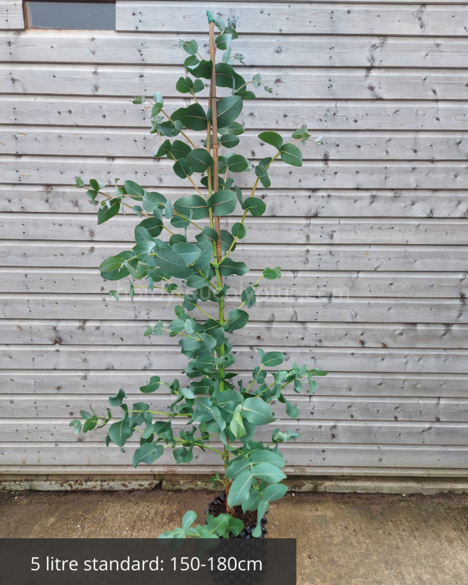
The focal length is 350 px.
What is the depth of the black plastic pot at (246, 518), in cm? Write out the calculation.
Edge pixels: (208, 504), (263, 537)
Physical span ≈ 26.0 cm
Span in the image = sqrt((263 - 208)^2 + (537 - 504)^2) = 64 px
Depth = focal length * physical span / span in the image = 350 * 26.0 / 64 = 142.2 cm
